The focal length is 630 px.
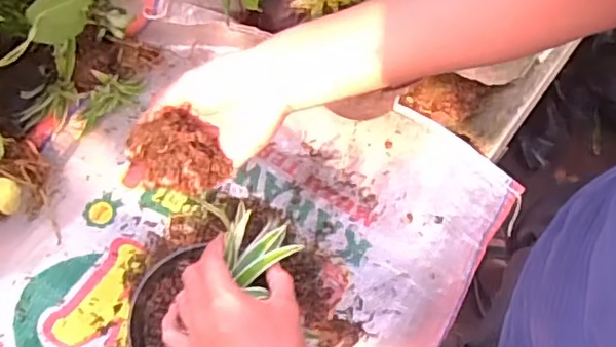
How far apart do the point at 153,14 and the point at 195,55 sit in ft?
0.322

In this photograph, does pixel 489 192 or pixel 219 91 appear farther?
pixel 489 192

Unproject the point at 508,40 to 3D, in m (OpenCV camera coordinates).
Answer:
(0.140, -0.093, 0.436)

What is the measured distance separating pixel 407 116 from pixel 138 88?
345 millimetres

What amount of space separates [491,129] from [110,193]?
1.574 feet

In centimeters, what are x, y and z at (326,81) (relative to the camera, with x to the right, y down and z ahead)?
(1.5, -7.2, 49.1)

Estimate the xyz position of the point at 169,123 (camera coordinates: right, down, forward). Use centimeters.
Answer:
(-11.6, -4.2, 52.5)

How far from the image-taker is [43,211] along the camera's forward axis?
723 millimetres

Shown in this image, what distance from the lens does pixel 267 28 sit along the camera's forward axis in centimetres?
79.6

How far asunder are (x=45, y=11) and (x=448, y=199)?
1.639 feet

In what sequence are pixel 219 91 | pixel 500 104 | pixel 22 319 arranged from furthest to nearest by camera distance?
1. pixel 500 104
2. pixel 22 319
3. pixel 219 91

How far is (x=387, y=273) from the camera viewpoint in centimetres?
71.3

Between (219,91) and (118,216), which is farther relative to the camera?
(118,216)

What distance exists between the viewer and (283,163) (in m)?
0.776

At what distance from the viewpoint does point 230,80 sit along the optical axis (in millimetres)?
508

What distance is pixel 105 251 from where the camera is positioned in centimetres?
71.4

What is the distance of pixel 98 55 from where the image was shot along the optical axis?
78.0 cm

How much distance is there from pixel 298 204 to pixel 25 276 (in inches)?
12.21

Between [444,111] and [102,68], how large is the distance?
1.437 ft

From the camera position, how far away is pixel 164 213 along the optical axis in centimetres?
74.6

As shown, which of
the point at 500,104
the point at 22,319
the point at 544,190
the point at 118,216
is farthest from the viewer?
the point at 544,190

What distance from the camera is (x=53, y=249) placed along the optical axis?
27.35 inches

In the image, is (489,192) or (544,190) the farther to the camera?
(544,190)
